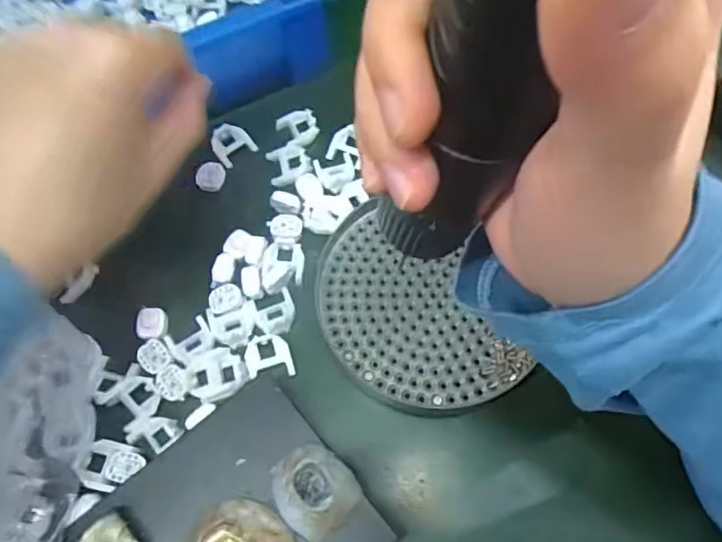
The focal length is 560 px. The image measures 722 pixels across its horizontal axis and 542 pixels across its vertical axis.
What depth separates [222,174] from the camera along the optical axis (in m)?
0.32

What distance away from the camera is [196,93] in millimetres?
251

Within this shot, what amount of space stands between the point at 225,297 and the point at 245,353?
3.2cm

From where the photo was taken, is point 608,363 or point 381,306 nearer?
point 608,363

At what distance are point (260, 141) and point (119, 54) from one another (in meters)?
0.13

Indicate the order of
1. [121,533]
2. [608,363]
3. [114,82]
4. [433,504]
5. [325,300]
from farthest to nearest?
[325,300] → [433,504] → [121,533] → [114,82] → [608,363]

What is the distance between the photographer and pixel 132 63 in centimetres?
21.0

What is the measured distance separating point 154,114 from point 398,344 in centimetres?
14.8

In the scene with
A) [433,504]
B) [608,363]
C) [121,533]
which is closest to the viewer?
[608,363]

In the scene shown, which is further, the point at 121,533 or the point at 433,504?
the point at 433,504

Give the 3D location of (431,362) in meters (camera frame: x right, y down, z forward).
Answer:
(0.034, 0.044, 0.266)

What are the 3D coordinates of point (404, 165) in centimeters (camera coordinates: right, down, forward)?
(1.1, -2.6, 13.7)

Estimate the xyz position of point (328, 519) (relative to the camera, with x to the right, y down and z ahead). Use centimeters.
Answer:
(-1.3, 10.1, 22.6)

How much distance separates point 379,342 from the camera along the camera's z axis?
0.888 feet

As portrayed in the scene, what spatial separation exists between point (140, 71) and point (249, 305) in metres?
0.12

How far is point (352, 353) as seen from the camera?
0.27 m

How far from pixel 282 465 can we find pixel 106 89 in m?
0.16

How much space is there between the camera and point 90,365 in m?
0.27

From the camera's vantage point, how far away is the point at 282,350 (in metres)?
0.28

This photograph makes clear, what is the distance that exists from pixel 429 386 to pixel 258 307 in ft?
0.31

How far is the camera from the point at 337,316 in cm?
27.6

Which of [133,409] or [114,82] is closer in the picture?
[114,82]

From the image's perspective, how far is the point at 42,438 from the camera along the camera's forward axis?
0.26 meters
